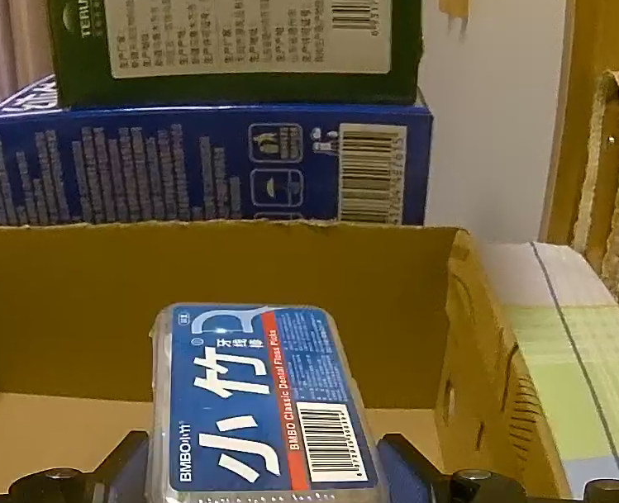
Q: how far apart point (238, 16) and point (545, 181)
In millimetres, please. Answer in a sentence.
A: The distance separating point (238, 16) and point (545, 181) is roughly 396mm.
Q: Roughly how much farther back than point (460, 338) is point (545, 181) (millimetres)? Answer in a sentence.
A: The depth gap between point (460, 338) and the farther point (545, 181) is 287mm.
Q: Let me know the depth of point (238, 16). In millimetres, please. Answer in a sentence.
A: The image puts point (238, 16) at a depth of 307mm.
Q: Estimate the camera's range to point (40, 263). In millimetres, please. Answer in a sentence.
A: The distance from the camera to point (40, 263) is 339mm.
